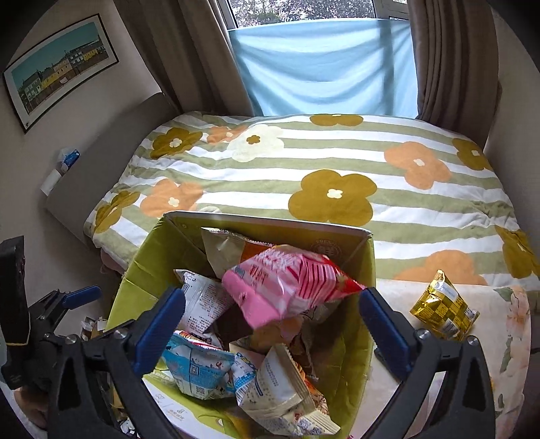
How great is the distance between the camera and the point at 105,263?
68.4 centimetres

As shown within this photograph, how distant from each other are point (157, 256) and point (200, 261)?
86 mm

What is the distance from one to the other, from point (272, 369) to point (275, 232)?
0.15 metres

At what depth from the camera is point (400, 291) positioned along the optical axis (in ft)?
0.86

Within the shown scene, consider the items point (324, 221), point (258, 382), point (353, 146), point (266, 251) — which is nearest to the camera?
point (258, 382)

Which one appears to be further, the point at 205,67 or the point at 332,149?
the point at 205,67

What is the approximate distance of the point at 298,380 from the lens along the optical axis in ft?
0.41

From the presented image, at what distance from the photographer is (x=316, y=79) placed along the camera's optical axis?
0.98m

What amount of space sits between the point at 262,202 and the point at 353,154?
15.85 inches

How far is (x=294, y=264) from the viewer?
177mm

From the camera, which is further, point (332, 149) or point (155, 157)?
point (155, 157)

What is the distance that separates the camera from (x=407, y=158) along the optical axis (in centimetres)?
63.4

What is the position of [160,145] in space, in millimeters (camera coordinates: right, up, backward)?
(-613, 471, -968)

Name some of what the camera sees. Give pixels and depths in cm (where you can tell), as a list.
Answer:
- green cardboard box [141,263]: 27.9 cm
- pink strawberry snack bag [287,283]: 17.0 cm
- yellow snack bag [442,307]
- striped flower quilt [303,168]: 72.6 cm

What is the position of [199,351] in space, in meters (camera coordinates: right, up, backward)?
(-0.072, -0.123, -0.175)

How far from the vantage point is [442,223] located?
1.535 ft

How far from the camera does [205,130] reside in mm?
1042

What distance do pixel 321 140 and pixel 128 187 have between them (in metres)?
0.92
